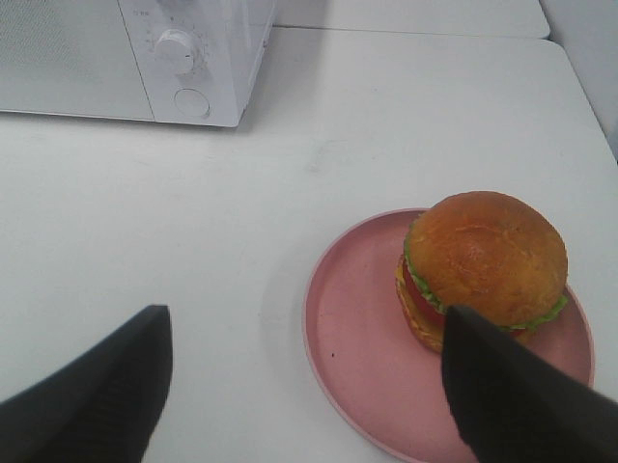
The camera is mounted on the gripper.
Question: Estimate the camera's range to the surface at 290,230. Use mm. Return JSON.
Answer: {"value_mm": 451}

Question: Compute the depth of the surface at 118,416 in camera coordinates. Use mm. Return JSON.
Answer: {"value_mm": 87}

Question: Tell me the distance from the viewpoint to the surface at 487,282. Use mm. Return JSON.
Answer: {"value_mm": 285}

